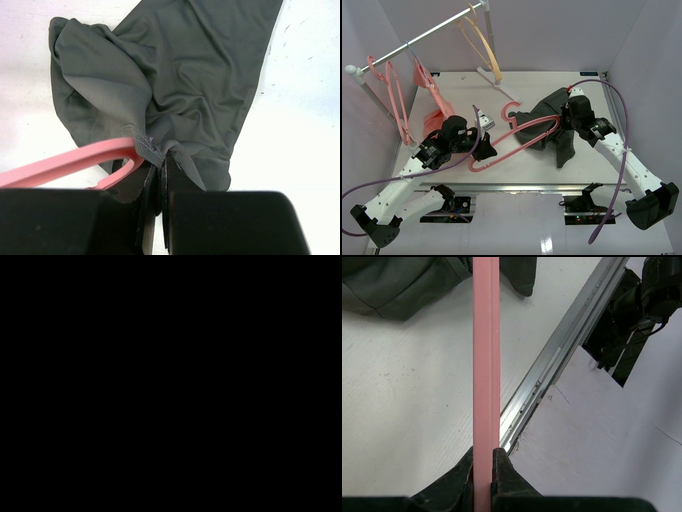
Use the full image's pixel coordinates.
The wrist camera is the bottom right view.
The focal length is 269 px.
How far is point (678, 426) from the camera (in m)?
0.54
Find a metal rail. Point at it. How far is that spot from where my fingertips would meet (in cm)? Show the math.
Where the fingertips would meet: pixel (488, 453), depth ≈ 14.9 cm
Metal rail: pixel (571, 345), depth ≈ 45.5 cm
Forward = object depth - fingertip depth = 45.5 - 14.9 = 30.6 cm
Right of the fingertips ≈ 13.2 cm
Down from the fingertips ≈ -14.8 cm
Straight-line distance = sqrt(forward^2 + right^2 + down^2) = sqrt(30.6^2 + 13.2^2 + (-14.8)^2) = 36.5 cm
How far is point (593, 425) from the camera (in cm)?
45.4
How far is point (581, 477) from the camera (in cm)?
43.7
